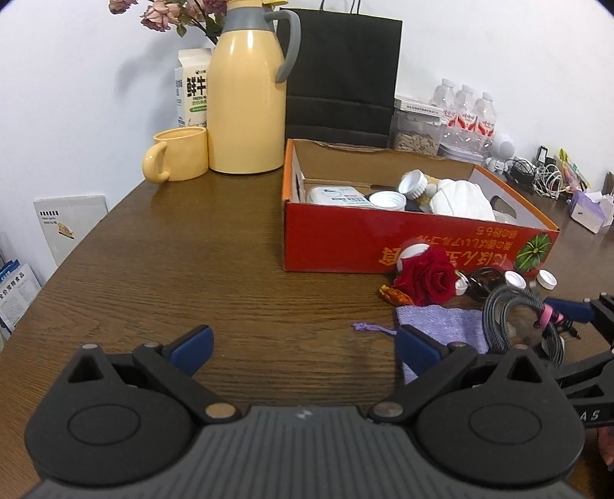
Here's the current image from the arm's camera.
how far away is the spot at pixel x=96, y=113 from the spot at pixel x=150, y=100
Give it in centimeters. Answer in JSON.
Answer: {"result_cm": 20.5}
camera to the spot at pixel x=238, y=335 distance pls
Give it in centimeters. Answer in JSON.
Answer: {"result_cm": 20.6}
Determine whether the spot at pixel x=276, y=161 is positioned farther from the camera than the spot at pixel x=96, y=113. Answer in JSON.
Answer: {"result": false}
Can you tell how much farther the camera is from the spot at pixel x=134, y=60 than from the spot at pixel x=66, y=268 in centimeters? Answer in JSON.
Answer: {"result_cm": 28.2}
Depth estimate for the spot at pixel x=108, y=53, please. Give it in centimeters. Answer in JSON.
Answer: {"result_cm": 50.1}
Checking: how far is the spot at pixel x=150, y=100 from my camera right now in centimeters? Answer in JSON.
Answer: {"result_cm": 60.3}
